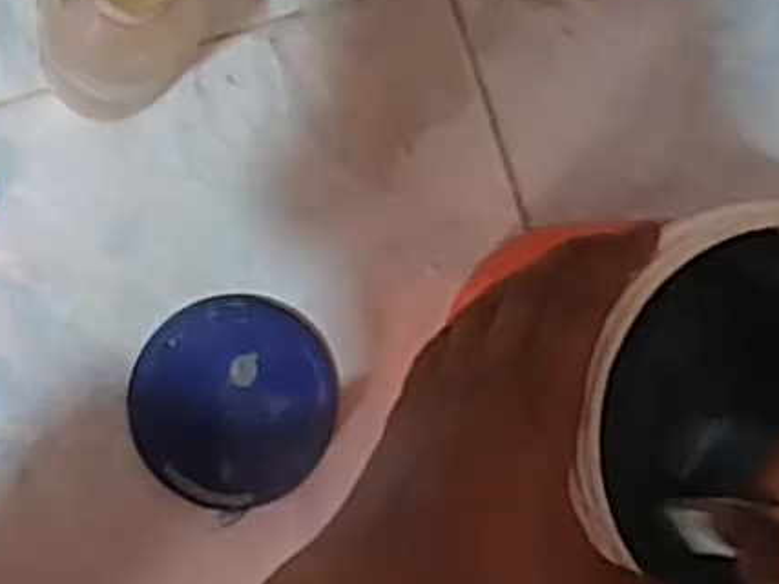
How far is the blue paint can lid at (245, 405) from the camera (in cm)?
59.9
